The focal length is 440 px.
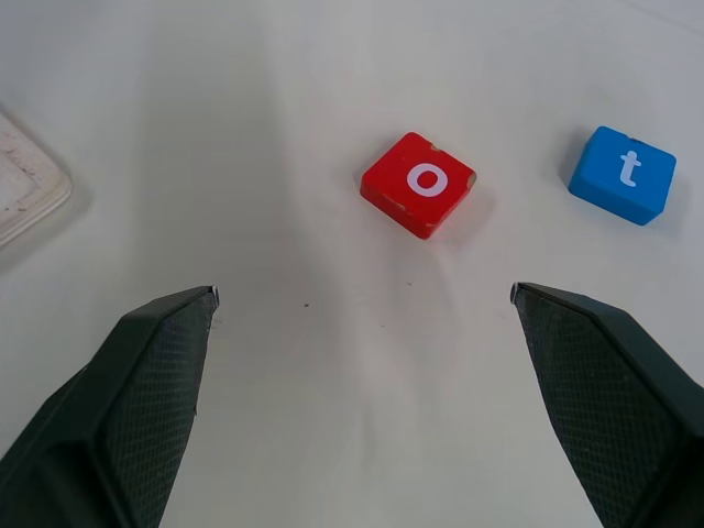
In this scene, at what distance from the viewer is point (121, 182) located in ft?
0.55

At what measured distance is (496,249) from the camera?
6.72 inches

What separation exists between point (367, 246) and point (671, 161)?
12.8 centimetres

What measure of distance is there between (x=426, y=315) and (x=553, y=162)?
93 mm

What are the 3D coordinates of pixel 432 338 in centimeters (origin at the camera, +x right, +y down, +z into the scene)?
(3.1, 2.7, 15.7)

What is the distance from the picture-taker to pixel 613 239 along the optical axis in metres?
0.17

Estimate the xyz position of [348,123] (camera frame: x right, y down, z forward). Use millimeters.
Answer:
(1, -62, 192)

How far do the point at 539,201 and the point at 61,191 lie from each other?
0.625ft

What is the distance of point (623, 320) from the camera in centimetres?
7.3

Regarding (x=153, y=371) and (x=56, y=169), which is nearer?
(x=153, y=371)

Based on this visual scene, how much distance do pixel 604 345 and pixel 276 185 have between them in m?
0.14

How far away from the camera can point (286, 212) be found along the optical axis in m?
0.17

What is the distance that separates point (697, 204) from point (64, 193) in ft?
0.84

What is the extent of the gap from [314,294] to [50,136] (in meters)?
0.13

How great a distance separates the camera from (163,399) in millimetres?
72

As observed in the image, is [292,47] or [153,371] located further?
[292,47]

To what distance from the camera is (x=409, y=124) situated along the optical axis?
0.638ft

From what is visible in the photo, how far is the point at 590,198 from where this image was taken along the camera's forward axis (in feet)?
0.58

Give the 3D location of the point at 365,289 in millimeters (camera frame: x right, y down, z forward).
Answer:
(7, 10, 162)

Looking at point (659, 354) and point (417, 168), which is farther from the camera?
point (417, 168)

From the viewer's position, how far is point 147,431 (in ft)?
0.22
